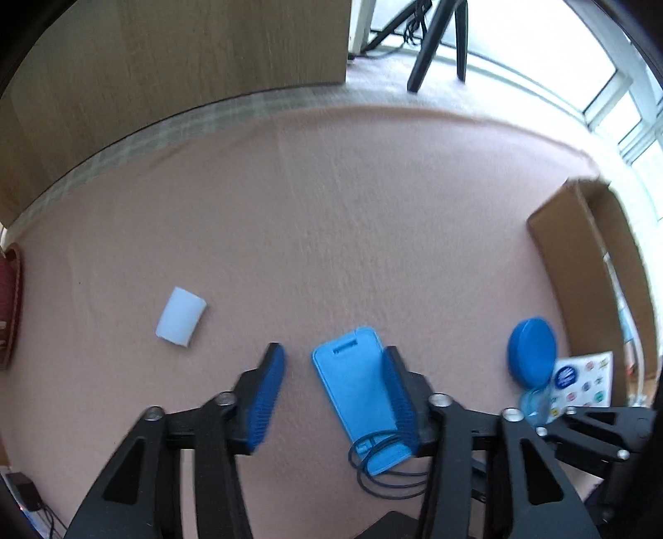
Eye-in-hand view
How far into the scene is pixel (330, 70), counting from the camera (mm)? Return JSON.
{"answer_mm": 193}
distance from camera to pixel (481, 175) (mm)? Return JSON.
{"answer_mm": 184}
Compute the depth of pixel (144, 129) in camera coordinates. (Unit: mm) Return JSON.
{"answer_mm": 173}
